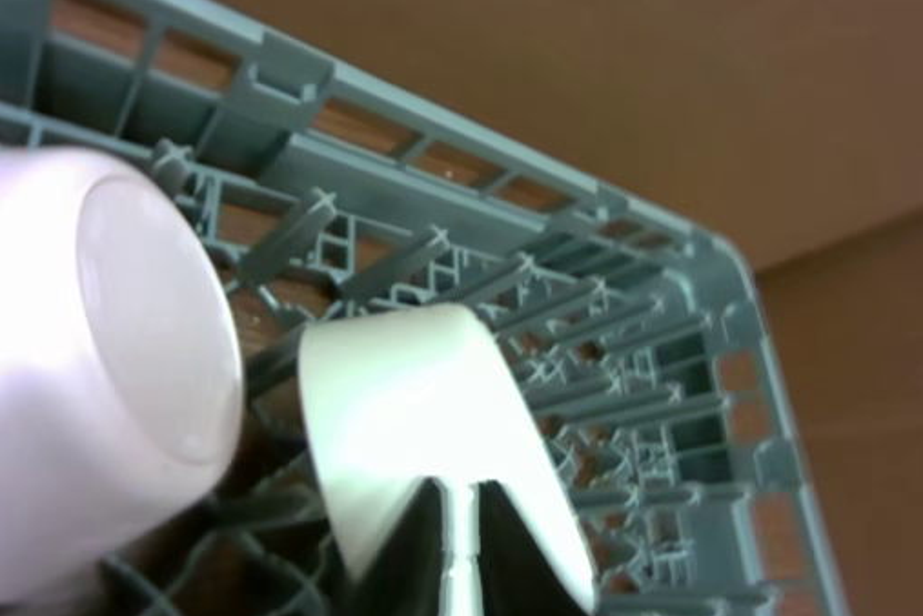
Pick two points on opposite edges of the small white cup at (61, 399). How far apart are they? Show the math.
True size ~ 10.0 cm
Edges: (61, 150), (61, 578)
Size in pixels = 578 - 150 = 428 px
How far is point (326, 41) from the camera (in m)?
0.311
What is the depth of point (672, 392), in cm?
31.5
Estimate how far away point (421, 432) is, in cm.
12.6
